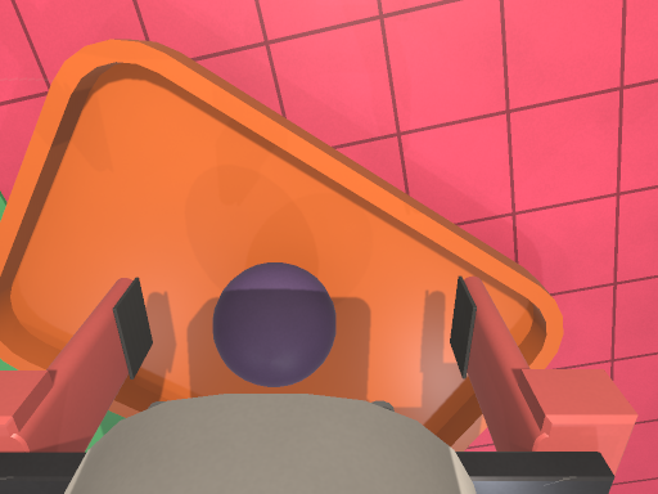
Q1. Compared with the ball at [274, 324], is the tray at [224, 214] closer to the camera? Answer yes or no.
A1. no

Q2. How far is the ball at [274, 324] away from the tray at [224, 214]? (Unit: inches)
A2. about 2.0 inches

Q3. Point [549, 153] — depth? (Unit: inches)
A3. about 6.6 inches

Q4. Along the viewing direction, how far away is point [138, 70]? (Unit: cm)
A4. about 15.3 centimeters

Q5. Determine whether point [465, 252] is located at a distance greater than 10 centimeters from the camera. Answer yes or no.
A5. yes

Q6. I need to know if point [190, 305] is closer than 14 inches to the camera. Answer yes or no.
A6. yes

